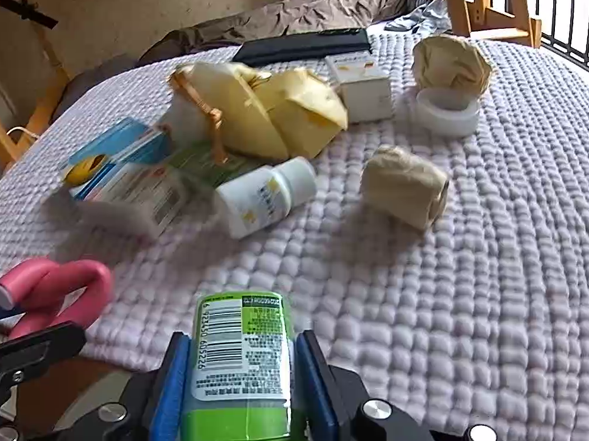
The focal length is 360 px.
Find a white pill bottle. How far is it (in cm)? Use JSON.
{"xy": [260, 198], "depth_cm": 18.5}
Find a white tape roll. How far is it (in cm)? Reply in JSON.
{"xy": [449, 113], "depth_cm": 20.9}
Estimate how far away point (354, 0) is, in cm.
153.1
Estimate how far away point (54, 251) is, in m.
0.25
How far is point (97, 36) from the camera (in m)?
1.92
